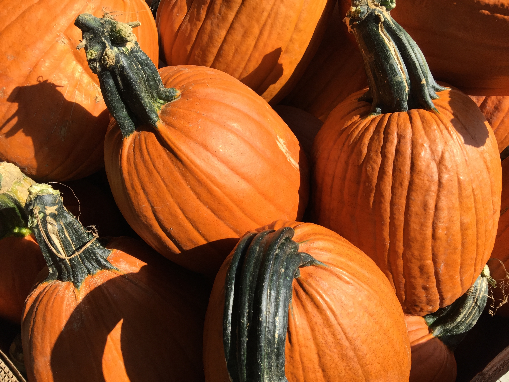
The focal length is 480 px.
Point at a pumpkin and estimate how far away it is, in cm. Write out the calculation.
Location: (194, 155)
Edge pixels: (76, 21), (257, 224)
Size in pixels = sqrt((257 - 76)**2 + (224 - 21)**2) = 272 px
Real size ~ 33.0 cm
Distance from the camera = focal length * real size / size in pixels = 480 * 33.0 / 272 = 58.2 cm
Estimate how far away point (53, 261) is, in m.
0.595
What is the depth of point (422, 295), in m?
0.636
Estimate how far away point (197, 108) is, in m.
0.583
